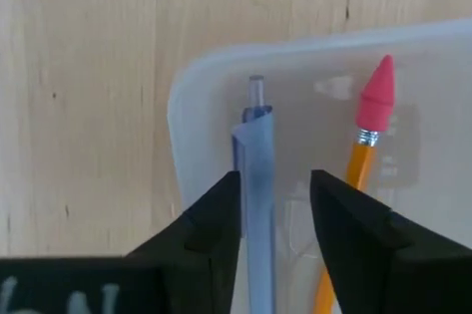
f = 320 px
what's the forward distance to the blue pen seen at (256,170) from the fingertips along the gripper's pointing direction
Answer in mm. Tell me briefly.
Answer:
Around 12 millimetres forward.
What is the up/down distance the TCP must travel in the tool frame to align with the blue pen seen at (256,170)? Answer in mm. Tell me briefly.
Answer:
Around 1 millimetre up, I think.
